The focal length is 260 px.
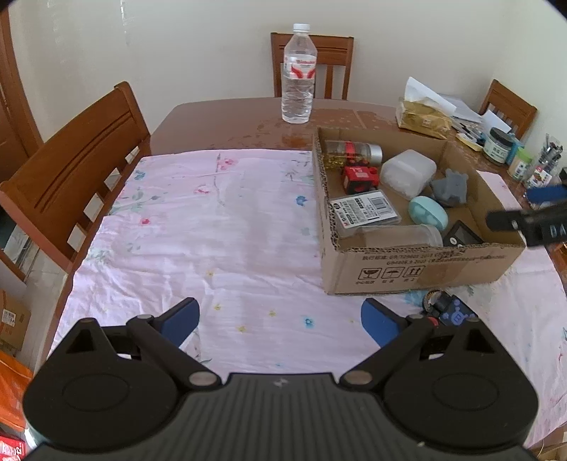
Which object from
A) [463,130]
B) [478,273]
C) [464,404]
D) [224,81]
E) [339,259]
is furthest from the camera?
[224,81]

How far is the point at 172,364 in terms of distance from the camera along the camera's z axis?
0.064m

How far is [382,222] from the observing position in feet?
0.995

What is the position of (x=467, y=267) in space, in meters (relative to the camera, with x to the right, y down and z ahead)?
(0.203, 0.032, 0.234)

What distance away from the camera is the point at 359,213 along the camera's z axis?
0.307 m

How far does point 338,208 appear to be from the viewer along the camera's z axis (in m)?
0.310

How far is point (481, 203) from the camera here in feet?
0.992

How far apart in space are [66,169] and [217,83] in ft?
3.426

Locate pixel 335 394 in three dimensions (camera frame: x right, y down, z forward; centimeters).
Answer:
(1.3, 3.6, 5.3)

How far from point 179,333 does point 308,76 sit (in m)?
0.507

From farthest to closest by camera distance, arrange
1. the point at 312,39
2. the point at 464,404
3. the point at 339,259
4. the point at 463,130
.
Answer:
the point at 312,39 → the point at 463,130 → the point at 339,259 → the point at 464,404

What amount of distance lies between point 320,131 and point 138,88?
1280 mm

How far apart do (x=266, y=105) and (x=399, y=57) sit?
3.211ft

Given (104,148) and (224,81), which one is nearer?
(104,148)

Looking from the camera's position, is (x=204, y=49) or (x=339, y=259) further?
(x=204, y=49)

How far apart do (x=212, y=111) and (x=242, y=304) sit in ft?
1.683

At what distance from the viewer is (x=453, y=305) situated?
20.8 centimetres

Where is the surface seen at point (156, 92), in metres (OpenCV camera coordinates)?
(-0.665, -0.778, 1.140)

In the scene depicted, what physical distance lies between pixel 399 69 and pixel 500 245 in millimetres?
1304

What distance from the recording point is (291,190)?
376 millimetres

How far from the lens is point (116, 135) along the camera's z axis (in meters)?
0.455

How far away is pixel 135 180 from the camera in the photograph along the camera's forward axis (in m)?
0.395

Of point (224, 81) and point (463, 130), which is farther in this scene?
point (224, 81)
